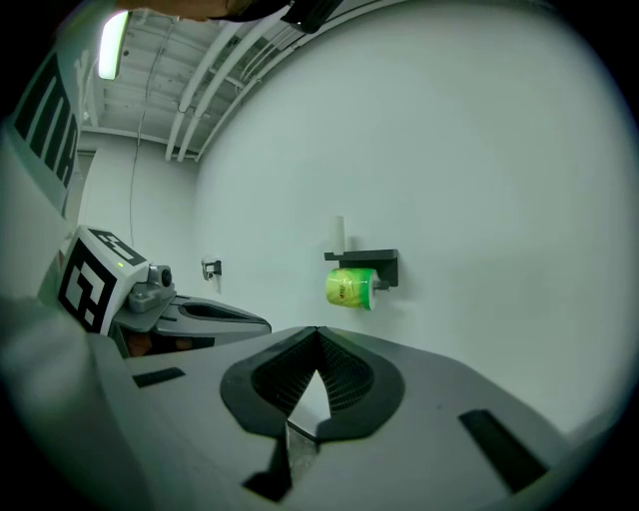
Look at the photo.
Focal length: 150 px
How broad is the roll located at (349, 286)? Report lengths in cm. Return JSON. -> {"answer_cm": 10.3}
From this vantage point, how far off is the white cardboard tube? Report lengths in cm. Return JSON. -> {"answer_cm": 36.8}
